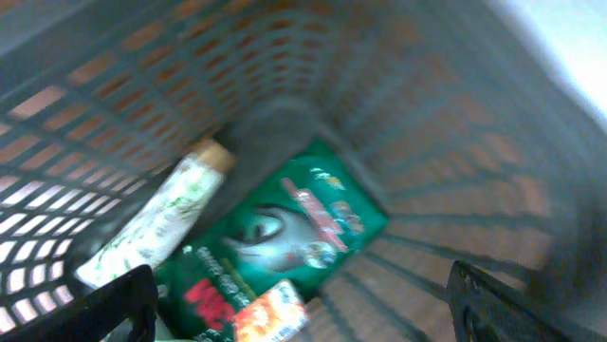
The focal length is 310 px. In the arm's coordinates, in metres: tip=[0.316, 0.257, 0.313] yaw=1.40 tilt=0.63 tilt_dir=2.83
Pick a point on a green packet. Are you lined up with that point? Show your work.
Green packet: pixel (306, 219)
Going straight down, the gripper lands at: (279, 239)
Gap right in the image ~ 0.032 m
Gap up in the image ~ 0.024 m
Image right, in the arm's axes = (cos(yaw), sin(yaw)) = (cos(1.40), sin(1.40)) = (0.170, 0.985)
Image up, in the arm's axes = (-sin(yaw), cos(yaw)) = (-0.985, 0.170)
Move = gap right * image right + gap up * image up = 0.032 * (0.170, 0.985) + 0.024 * (-0.985, 0.170) = (-0.018, 0.036) m
Goal = tip + move = (0.316, 0.257) + (-0.018, 0.036) = (0.298, 0.293) m
Length of the move = sqrt((-0.018)**2 + 0.036**2) = 0.040 m
Lined up (within 0.02 m)? 0.040 >= 0.02, so no
